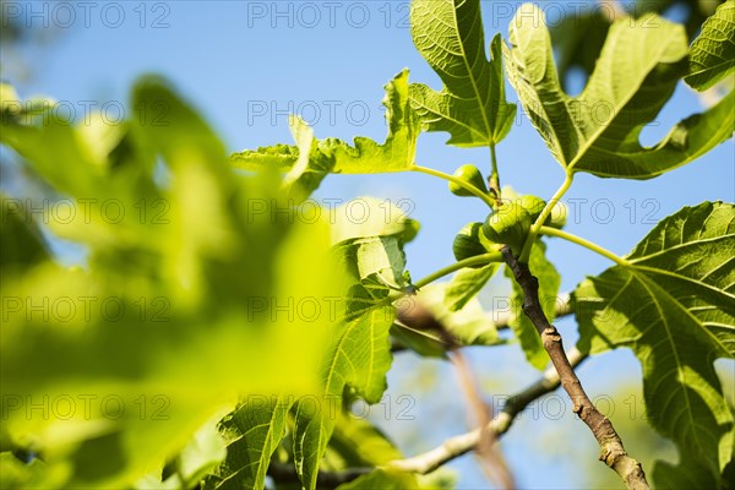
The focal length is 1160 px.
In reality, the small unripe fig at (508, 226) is 25 millimeters wide.
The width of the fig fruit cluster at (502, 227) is 67 millimeters.
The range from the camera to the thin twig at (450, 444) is 830 millimeters.
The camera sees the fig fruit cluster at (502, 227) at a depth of 659 millimeters.
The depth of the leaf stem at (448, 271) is 691 millimeters.
